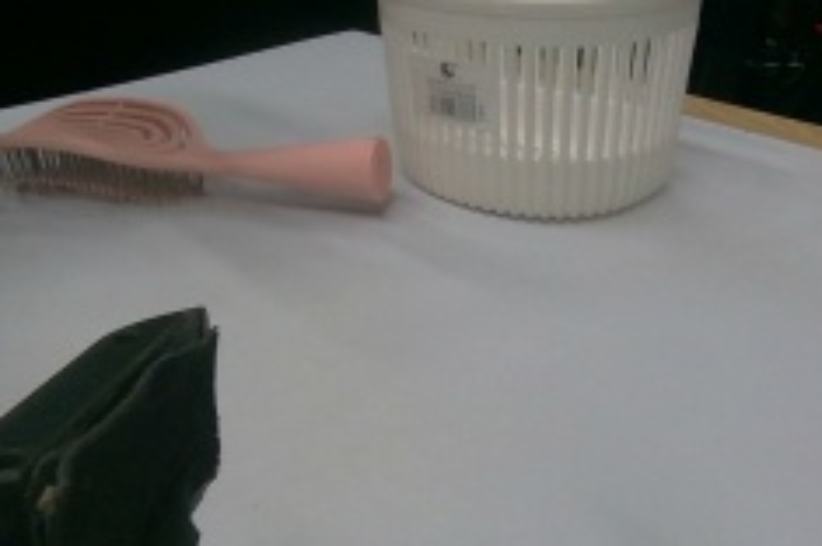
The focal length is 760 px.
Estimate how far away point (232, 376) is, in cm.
26.8
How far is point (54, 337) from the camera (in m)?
0.293
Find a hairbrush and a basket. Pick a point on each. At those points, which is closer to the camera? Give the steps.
Hairbrush: pixel (180, 159), depth ≈ 37.8 cm
Basket: pixel (540, 54), depth ≈ 31.5 cm
Comparison: 31.5 < 37.8
Closer: basket
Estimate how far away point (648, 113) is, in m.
0.344
